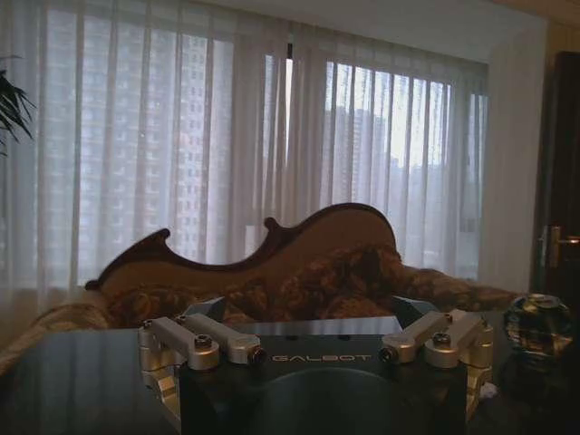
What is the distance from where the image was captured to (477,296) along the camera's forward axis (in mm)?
1478

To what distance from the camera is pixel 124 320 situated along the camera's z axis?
148.1cm

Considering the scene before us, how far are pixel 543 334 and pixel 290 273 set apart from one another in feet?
4.46

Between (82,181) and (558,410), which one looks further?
(82,181)

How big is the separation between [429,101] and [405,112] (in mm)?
260

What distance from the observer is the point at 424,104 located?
3016 millimetres

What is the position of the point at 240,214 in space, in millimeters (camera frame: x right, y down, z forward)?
(-355, -53, 2544)

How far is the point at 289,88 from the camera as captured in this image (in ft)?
8.69

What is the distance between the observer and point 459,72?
3115mm

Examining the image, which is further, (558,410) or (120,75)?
(120,75)

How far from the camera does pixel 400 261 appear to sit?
6.368 feet

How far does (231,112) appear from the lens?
2.49 meters

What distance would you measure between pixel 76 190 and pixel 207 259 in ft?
3.02

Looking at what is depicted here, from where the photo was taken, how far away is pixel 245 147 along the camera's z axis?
99.82 inches

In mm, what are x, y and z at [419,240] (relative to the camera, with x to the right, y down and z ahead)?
(1094, 160, 3030)

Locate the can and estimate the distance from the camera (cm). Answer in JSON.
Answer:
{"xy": [539, 327], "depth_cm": 58.2}

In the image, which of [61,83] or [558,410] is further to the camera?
[61,83]

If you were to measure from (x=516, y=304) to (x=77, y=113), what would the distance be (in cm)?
246.7
